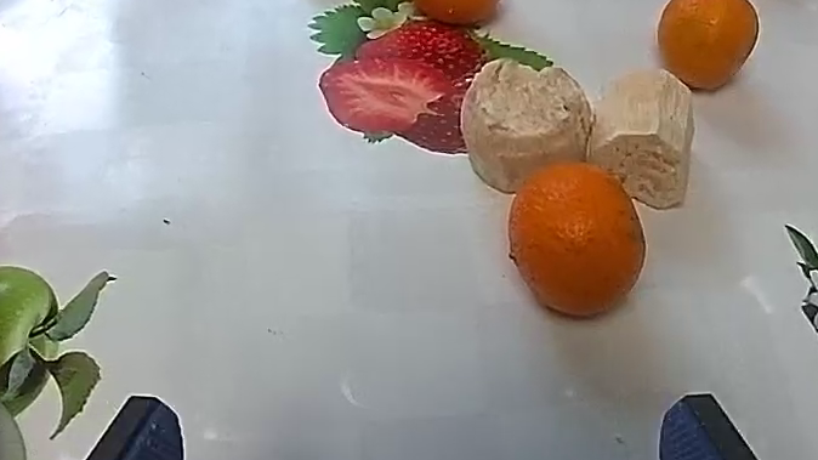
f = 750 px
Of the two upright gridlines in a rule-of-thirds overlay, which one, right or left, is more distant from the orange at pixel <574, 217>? left
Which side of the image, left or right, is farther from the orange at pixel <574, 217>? left
